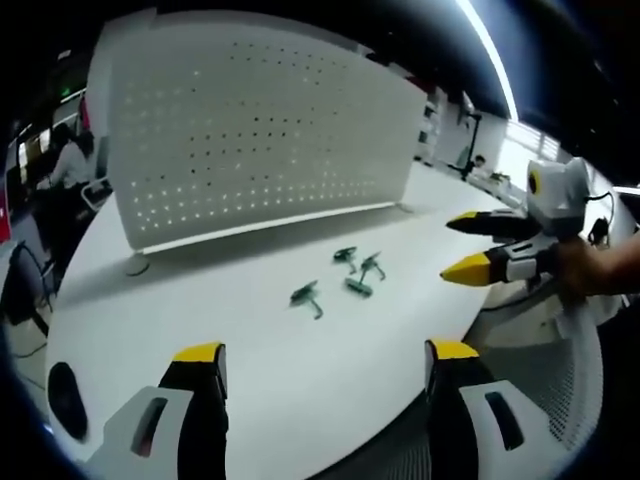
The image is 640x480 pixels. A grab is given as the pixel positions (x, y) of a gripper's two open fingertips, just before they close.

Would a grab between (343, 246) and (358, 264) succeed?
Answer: Yes

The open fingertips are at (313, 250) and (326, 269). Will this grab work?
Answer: No

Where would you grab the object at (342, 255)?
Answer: [[341, 246], [348, 266]]

